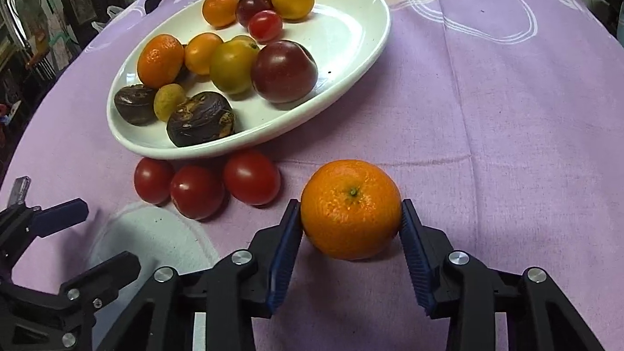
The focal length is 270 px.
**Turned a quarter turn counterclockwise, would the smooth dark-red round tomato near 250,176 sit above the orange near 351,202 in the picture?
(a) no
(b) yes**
a

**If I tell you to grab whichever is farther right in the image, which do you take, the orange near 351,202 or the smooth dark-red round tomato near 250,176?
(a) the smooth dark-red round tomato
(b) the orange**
b

